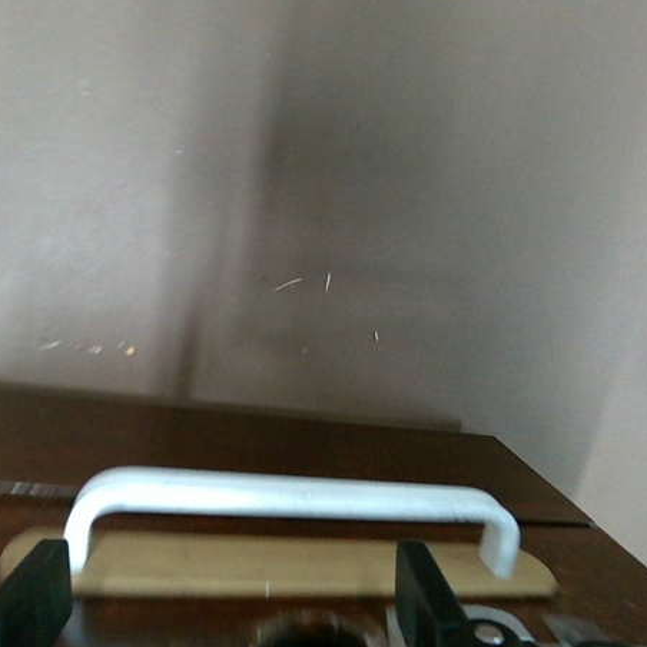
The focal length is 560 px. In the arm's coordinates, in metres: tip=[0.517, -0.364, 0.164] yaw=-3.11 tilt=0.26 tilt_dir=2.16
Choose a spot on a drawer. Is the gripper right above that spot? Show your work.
Drawer: pixel (229, 570)
Where the gripper would land: (226, 493)
Offset right in the image: about -0.001 m
Offset up in the image: about -0.025 m
Image right, in the arm's axes = (cos(yaw), sin(yaw)) = (cos(-3.11), sin(-3.11)) = (-1.000, -0.032)
Image up, in the arm's axes = (-sin(yaw), cos(yaw)) = (0.032, -1.000)
Move = offset right * image right + offset up * image up = -0.001 * (-1.000, -0.032) + (-0.025) * (0.032, -1.000) = (0.000, 0.025) m
Goal = tip + move = (0.517, -0.364) + (0.000, 0.025) = (0.517, -0.339) m
Distance to move = sqrt(0.000^2 + 0.025^2) = 0.025 m
Lined up (within 0.02 m)? 0.025 >= 0.02, so no
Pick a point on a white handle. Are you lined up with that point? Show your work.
White handle: pixel (294, 497)
Where the gripper would land: (226, 493)
Offset right in the image: about 0.025 m
Offset up in the image: about -0.005 m
Image right, in the arm's axes = (cos(yaw), sin(yaw)) = (cos(-3.11), sin(-3.11)) = (-1.000, -0.032)
Image up, in the arm's axes = (-sin(yaw), cos(yaw)) = (0.032, -1.000)
Move = offset right * image right + offset up * image up = 0.025 * (-1.000, -0.032) + (-0.005) * (0.032, -1.000) = (-0.025, 0.004) m
Goal = tip + move = (0.517, -0.364) + (-0.025, 0.004) = (0.492, -0.360) m
Distance to move = sqrt((-0.025)^2 + 0.004^2) = 0.025 m
Lined up (within 0.02 m)? 0.025 >= 0.02, so no
